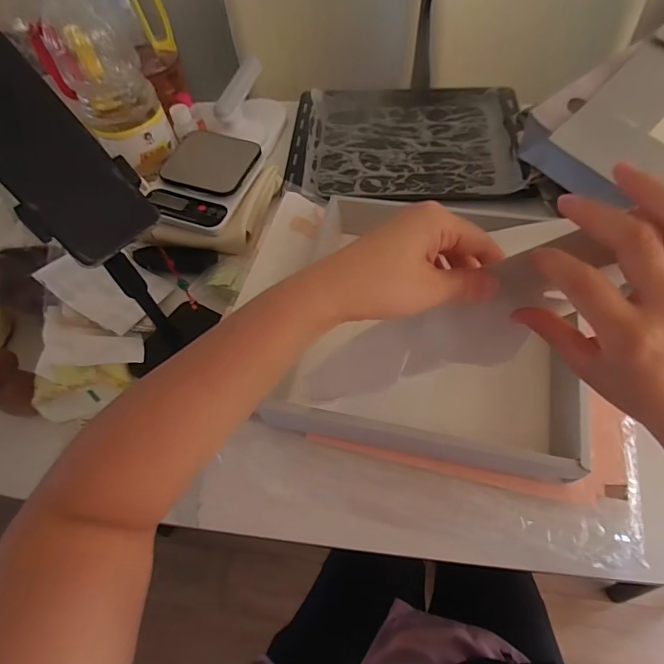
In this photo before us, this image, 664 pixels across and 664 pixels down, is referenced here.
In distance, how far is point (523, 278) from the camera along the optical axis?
0.277m

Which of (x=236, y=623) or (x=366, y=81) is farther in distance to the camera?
(x=366, y=81)

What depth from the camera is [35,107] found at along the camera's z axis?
1.106 feet

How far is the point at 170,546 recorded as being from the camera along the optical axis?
100.7 cm

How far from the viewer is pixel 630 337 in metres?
0.217

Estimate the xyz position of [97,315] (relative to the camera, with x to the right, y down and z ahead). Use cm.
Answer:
(-27.8, -1.6, 52.4)

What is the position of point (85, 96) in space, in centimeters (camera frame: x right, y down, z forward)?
(-33.7, -31.9, 63.9)

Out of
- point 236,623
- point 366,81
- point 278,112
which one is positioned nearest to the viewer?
point 278,112

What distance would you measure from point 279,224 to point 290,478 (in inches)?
13.89

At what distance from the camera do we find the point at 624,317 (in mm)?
215

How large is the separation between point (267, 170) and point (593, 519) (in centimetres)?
62.6

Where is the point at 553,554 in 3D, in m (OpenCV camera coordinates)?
(0.215, 0.216, 0.374)

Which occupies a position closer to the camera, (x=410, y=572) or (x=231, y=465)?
(x=231, y=465)

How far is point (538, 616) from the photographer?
0.524m

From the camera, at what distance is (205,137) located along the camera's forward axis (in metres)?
0.694

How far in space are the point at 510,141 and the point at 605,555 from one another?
0.637 m

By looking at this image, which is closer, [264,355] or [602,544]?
[264,355]

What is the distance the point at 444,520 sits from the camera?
0.433 metres

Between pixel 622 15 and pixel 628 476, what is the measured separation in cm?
99.9

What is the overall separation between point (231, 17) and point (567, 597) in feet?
5.184

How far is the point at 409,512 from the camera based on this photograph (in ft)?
1.461

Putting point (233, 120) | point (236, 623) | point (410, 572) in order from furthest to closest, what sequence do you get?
point (236, 623) → point (233, 120) → point (410, 572)

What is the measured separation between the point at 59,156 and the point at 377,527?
44.8 cm
